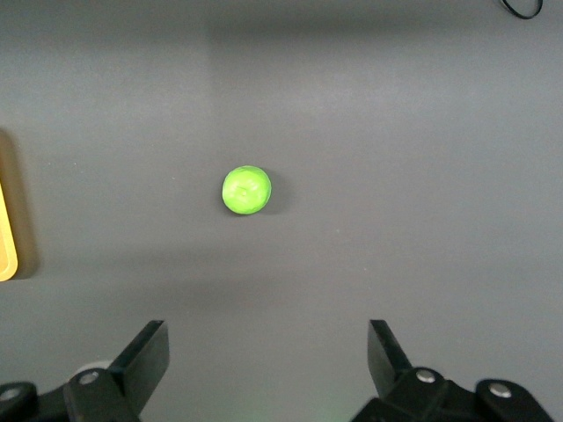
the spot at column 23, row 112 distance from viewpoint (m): 0.55
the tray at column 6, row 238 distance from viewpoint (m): 0.56
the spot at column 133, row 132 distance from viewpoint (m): 0.55
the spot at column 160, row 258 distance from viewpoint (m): 0.59
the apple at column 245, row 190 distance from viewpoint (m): 0.50
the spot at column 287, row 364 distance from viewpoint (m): 0.63
